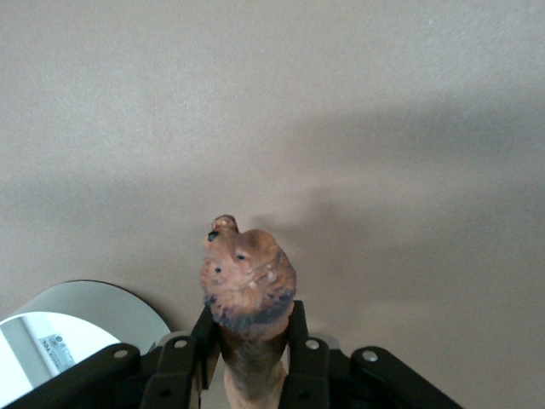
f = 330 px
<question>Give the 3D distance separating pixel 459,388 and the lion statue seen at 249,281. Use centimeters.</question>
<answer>Straight-line distance, pixel 459,388 to the lion statue seen at 249,281: 20 centimeters.</answer>
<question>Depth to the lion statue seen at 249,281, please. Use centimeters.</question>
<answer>The lion statue seen at 249,281 sits 10 centimeters from the camera.</answer>
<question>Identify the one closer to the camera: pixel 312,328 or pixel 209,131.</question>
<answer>For pixel 312,328 versus pixel 209,131, closer to the camera is pixel 209,131.</answer>
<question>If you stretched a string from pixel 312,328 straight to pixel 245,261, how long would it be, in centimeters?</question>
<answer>From pixel 312,328 to pixel 245,261 it is 13 centimeters.</answer>
